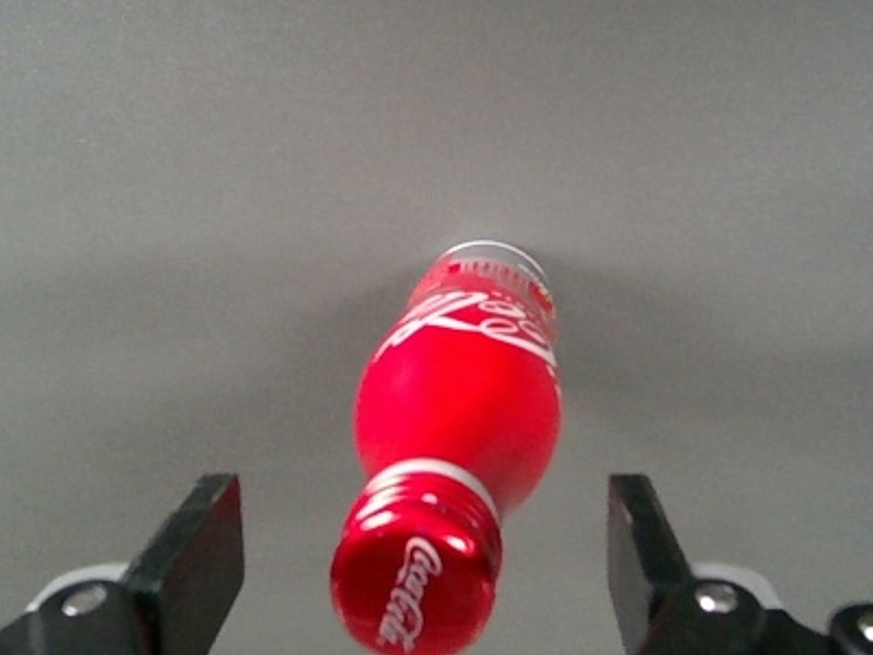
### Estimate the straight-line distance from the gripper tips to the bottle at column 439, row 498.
~1.0 centimetres

